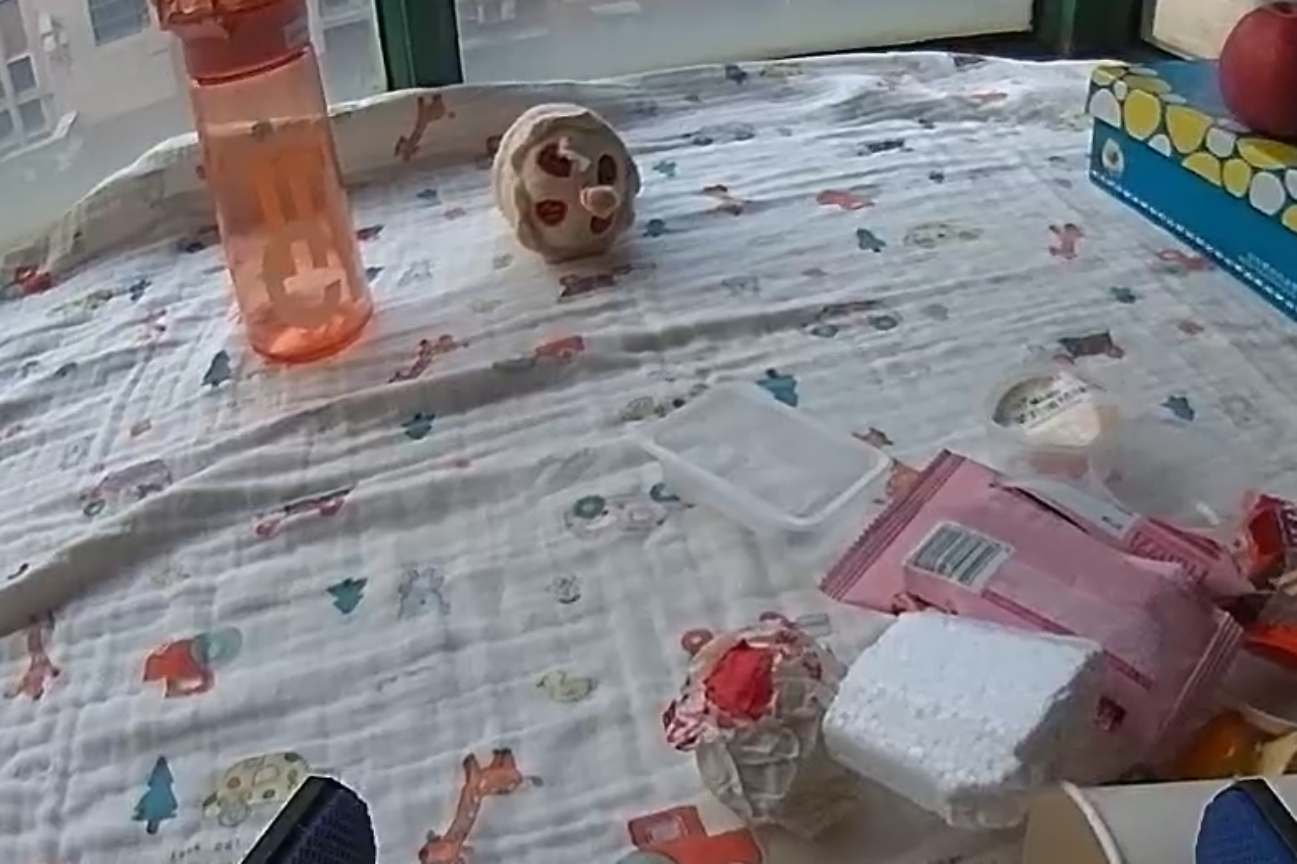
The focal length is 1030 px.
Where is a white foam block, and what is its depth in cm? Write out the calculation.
Pixel: (964, 713)
Edges: (910, 802), (1005, 628)
Size in the image = sqrt((1005 - 910)**2 + (802 - 628)**2) = 198 px
Actual size ~ 5.3 cm
Depth = focal length * actual size / size in the image = 1030 * 5.3 / 198 = 27.6 cm
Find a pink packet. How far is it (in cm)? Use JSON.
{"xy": [1027, 567], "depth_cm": 31.6}
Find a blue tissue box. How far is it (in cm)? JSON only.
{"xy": [1279, 193], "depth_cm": 50.0}
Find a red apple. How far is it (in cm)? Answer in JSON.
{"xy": [1284, 67], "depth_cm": 49.1}
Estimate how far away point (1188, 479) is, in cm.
42.2
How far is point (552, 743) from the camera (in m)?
0.320
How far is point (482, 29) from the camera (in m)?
0.688
